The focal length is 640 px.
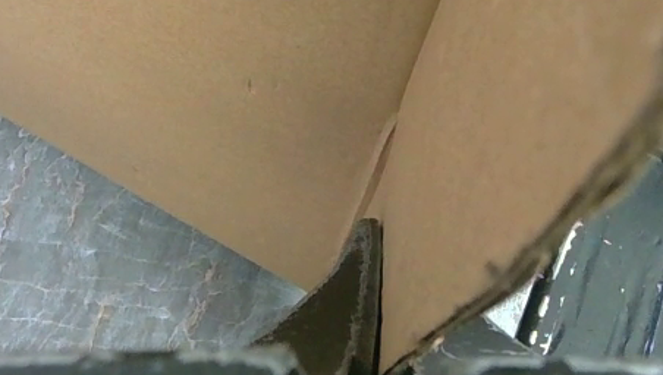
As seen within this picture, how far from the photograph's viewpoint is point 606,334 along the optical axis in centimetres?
31.2

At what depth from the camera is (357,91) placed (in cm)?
12.5

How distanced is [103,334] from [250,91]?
0.17m

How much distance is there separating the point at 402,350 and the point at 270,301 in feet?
0.73

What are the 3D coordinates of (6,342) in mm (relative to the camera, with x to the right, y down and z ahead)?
(-129, 61, 273)

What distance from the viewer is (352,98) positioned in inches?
5.06

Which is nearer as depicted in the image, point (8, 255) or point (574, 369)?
point (574, 369)

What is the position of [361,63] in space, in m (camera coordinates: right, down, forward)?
(0.006, -0.023, 0.117)

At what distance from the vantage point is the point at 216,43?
136 millimetres

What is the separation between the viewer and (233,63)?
139 mm

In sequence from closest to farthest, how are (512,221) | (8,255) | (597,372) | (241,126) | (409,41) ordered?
1. (597,372)
2. (512,221)
3. (409,41)
4. (241,126)
5. (8,255)

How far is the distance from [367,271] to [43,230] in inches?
8.77

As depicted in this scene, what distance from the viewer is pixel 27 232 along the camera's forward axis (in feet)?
0.94

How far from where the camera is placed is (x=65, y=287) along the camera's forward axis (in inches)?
11.10

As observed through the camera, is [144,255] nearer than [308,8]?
No

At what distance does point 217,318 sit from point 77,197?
83 mm

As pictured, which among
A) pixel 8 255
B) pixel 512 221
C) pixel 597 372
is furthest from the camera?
pixel 8 255

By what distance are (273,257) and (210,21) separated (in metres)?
0.13

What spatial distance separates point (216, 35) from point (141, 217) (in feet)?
0.59

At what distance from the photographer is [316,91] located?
0.13m

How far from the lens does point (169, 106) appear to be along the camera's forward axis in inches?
6.86

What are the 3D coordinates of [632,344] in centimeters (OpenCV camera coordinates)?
(15.3, 8.0, 31.3)

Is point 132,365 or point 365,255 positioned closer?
point 132,365
